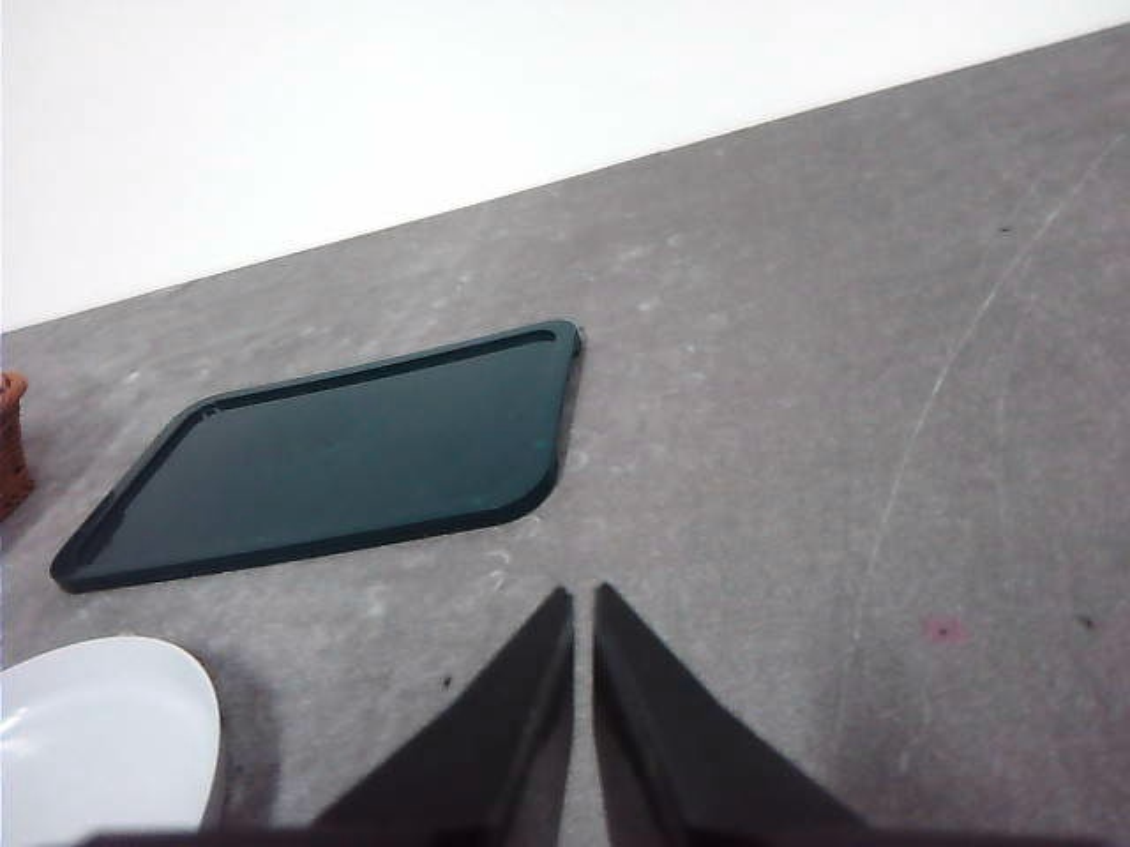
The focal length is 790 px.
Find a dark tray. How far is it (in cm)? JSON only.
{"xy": [336, 456], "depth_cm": 41.2}
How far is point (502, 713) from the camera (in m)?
0.084
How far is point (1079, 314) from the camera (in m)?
0.329
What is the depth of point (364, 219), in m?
0.732
